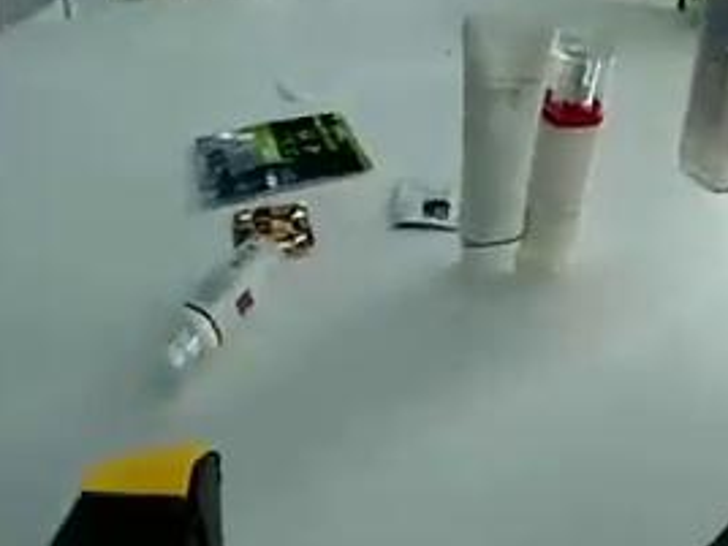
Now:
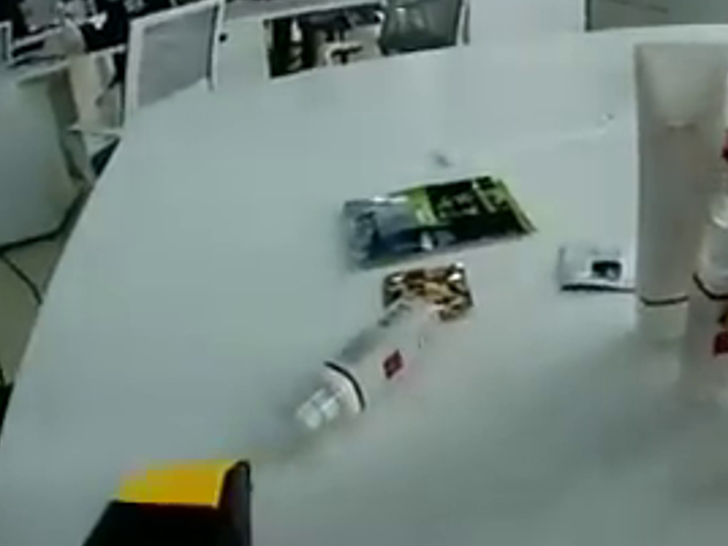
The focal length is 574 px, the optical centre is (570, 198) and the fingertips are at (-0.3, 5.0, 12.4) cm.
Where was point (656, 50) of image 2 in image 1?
[484, 20]
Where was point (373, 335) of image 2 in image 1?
[225, 274]
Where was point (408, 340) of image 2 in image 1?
[257, 279]
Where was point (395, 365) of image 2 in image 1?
[246, 303]
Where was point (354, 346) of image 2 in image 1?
[208, 285]
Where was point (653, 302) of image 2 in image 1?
[477, 244]
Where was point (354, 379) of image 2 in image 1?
[211, 318]
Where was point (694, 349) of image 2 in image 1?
[517, 286]
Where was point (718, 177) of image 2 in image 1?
[537, 136]
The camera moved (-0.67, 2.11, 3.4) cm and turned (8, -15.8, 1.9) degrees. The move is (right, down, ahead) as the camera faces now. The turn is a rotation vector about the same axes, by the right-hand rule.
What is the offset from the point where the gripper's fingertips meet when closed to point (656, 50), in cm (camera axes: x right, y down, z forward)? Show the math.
Match in image 1: (484, 20)
Lens distortion: small
Corrected for the turn = (484, 20) rotated by (-8, 15.8, -1.9) degrees = (639, 106)
Parallax in y = 106 − 50 = 56 px
Pixels from centre = 106 − 198 = -92 px
Depth = (focal length × move down − pixels from centre × move ahead) / parallax = (574 × 2.11 − (-92) × 3.4) / 56 = (1211.14 − (-312.8)) / 56 = 1523.94 / 56 = 27.2 cm
Right of the camera ≈ 4.2 cm
Down from the camera ≈ -7.2 cm
From the fingertips = (right, down, depth) − fingertips = (4.2, -7.2, 27.2) − (-0.3, 5.0, 12.4) = (4.5, -12.2, 14.8) cm
Between the fingers? no
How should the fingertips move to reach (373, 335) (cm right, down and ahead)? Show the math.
Match in image 1: (225, 274)
Lens distortion: too large to triangulate
Depth ≈ 31.7 cm
Right of the camera ≈ -11.6 cm
Down from the camera ≈ 8.1 cm
From the fingertips = (right, down, depth) − fingertips = (-11.6, 8.1, 31.7) − (-0.3, 5.0, 12.4) = (-11.3, 3.1, 19.3) cm
Between the fingers? no
